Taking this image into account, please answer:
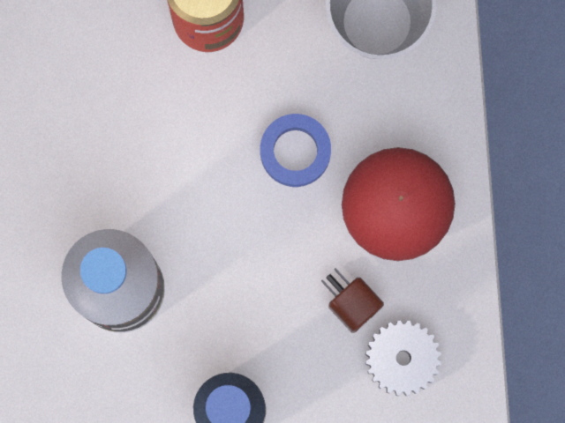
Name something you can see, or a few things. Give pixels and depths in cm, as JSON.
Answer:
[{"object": "gear", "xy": [417, 353], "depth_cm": 188.5}]

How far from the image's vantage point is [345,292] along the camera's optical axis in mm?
1875

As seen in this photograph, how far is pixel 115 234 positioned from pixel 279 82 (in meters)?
0.223

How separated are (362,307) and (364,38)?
0.669ft

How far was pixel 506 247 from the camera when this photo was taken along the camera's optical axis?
2621mm

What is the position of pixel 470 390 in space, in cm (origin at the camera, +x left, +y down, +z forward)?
(-13.7, 13.2, 190.5)

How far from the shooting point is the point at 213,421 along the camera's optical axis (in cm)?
175.2

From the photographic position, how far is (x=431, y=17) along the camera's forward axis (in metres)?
1.852

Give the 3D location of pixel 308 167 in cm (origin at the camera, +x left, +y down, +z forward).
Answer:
(-1.9, -3.2, 190.1)

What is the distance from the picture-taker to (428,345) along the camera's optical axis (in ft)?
6.185

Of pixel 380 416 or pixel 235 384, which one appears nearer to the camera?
pixel 235 384

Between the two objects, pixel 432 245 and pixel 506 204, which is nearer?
pixel 432 245

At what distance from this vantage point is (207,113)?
75.75 inches

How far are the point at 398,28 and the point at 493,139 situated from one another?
2.360 ft

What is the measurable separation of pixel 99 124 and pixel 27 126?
53 millimetres

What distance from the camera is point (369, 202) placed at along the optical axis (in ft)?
6.060

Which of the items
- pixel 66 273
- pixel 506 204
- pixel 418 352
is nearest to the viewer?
pixel 66 273

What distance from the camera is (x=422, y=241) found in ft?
6.080
